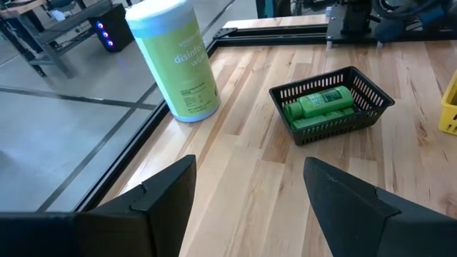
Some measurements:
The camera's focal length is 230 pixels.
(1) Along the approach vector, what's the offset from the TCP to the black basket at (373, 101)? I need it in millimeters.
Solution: around 258 mm
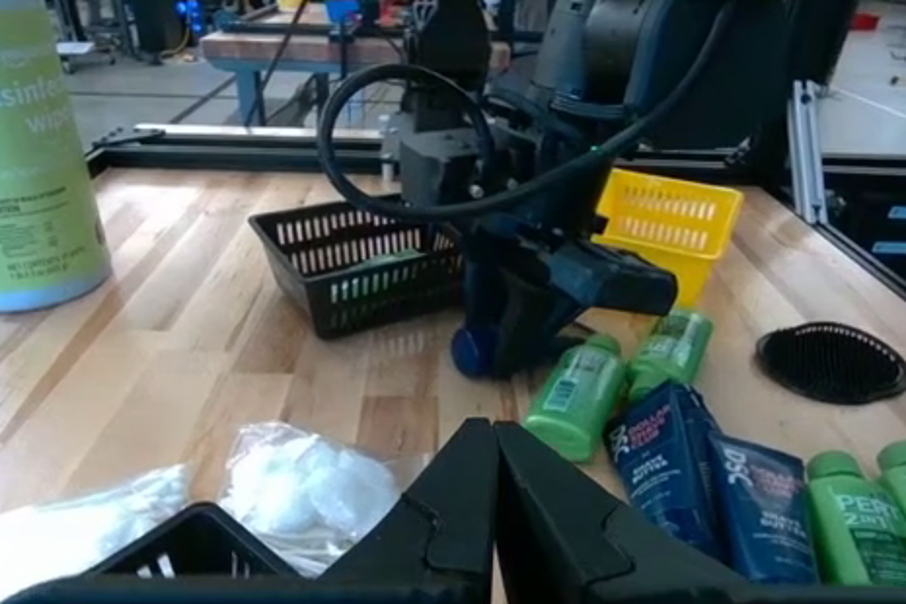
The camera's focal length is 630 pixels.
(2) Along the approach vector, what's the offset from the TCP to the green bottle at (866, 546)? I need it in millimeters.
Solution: around 111 mm
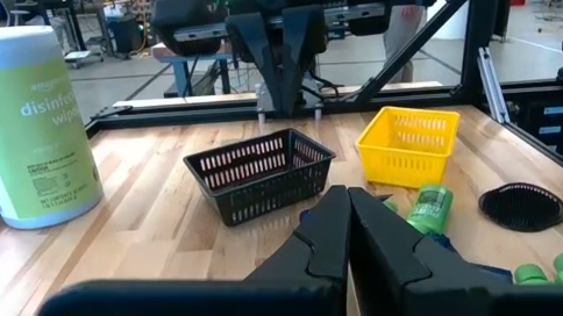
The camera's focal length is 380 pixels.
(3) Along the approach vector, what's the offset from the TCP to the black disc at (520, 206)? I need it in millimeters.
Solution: around 273 mm
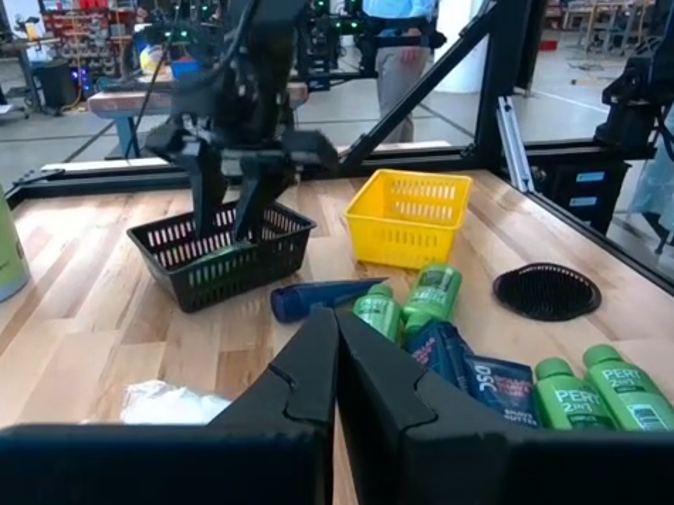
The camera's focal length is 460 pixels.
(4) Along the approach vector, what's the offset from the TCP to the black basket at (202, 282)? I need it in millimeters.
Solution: around 273 mm
